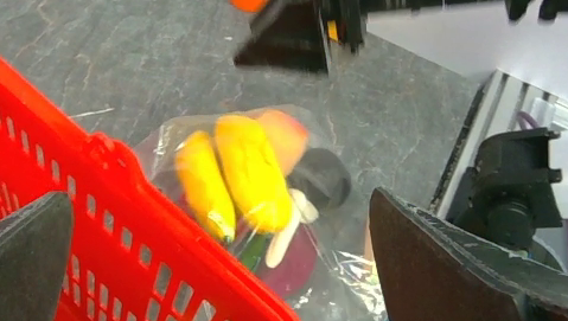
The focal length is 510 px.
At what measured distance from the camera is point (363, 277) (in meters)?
0.529

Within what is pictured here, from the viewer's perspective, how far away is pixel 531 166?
46.2 centimetres

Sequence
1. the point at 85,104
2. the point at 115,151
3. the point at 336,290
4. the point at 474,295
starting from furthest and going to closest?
1. the point at 85,104
2. the point at 336,290
3. the point at 115,151
4. the point at 474,295

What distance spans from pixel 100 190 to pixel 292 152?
257 mm

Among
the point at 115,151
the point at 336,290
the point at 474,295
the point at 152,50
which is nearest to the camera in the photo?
the point at 474,295

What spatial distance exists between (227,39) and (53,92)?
242 millimetres

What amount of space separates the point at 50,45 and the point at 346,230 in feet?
1.415

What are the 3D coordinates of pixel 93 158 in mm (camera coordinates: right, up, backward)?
(-103, 1, -267)

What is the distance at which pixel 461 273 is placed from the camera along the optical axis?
0.097 meters

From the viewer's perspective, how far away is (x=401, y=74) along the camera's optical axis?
2.394ft

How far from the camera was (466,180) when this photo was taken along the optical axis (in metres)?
0.627

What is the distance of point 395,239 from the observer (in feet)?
0.429

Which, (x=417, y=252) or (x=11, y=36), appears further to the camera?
(x=11, y=36)

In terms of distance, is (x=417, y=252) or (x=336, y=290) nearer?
(x=417, y=252)

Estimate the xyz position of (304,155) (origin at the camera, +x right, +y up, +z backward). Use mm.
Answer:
(21, 6, -601)

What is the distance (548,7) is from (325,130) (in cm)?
33.4

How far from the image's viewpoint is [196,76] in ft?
2.112

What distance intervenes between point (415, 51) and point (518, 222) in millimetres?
411

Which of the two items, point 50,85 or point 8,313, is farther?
point 50,85

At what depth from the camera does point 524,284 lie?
0.086m

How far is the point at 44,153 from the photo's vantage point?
0.970 feet

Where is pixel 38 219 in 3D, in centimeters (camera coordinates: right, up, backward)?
(-5.8, -1.4, -11.5)

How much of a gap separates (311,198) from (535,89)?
0.404m
